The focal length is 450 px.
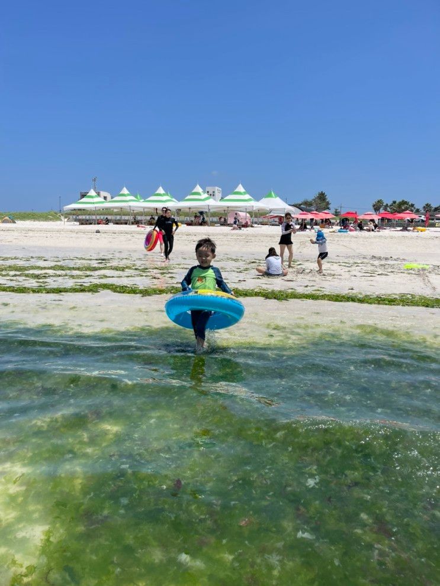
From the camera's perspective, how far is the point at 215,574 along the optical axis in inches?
85.7

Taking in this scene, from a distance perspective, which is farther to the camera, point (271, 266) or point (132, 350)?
point (271, 266)

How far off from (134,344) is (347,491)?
3.62 m

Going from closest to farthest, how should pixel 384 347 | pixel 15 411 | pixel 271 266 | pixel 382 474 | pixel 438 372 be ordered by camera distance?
pixel 382 474
pixel 15 411
pixel 438 372
pixel 384 347
pixel 271 266

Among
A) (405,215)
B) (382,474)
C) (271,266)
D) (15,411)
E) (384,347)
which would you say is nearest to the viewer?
(382,474)

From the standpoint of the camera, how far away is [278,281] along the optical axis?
12141 millimetres

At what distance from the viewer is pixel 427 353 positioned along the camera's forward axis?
564 cm

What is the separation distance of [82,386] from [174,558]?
2373 mm

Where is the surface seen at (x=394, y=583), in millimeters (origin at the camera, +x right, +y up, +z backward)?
(831, -1384, -2139)

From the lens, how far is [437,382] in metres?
4.62

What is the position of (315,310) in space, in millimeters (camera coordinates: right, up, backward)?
(1743, -314, -8219)

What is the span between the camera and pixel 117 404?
395 cm

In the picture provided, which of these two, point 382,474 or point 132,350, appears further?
point 132,350

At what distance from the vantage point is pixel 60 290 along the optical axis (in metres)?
9.51

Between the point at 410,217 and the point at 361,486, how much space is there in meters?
60.3

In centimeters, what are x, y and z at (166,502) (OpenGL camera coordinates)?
(-32, -124, -264)

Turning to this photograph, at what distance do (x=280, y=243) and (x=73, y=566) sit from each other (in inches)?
477

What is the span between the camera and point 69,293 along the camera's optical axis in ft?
30.4

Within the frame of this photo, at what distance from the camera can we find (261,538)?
2.40m

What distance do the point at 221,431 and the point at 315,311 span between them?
498cm

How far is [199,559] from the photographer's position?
2.27 m

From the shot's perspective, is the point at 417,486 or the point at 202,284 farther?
the point at 202,284

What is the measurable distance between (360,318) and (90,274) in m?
7.69
